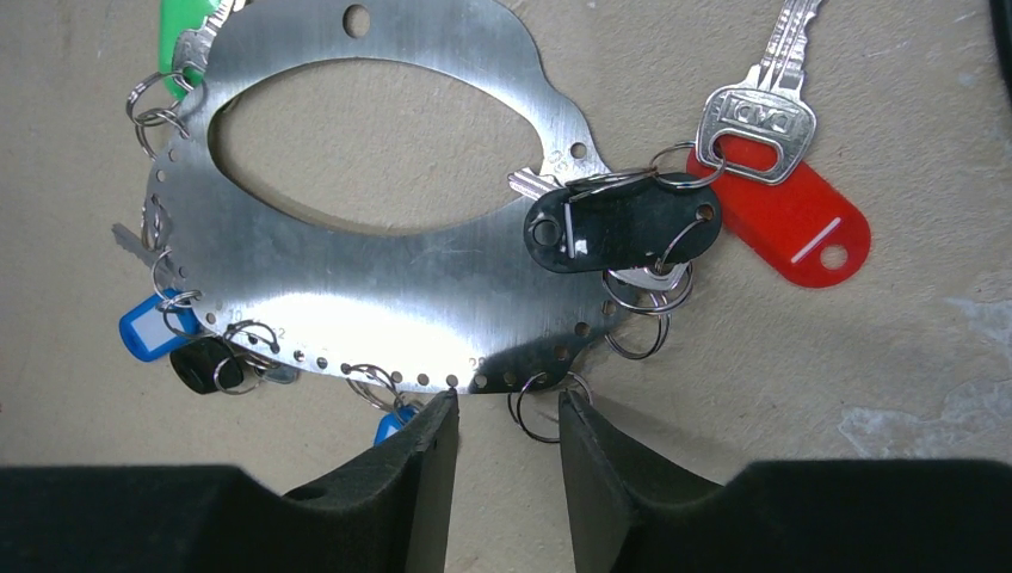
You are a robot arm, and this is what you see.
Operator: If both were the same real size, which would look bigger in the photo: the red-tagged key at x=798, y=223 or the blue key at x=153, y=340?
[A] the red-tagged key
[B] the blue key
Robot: A
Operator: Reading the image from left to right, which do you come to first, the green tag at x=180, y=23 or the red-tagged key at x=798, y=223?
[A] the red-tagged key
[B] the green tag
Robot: B
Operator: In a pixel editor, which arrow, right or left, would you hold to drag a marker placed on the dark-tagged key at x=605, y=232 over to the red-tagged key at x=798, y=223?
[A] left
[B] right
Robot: B
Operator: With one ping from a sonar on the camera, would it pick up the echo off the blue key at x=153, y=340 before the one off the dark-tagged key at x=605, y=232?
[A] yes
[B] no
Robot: B
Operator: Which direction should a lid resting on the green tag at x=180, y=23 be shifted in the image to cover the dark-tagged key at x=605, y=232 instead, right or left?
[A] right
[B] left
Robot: A
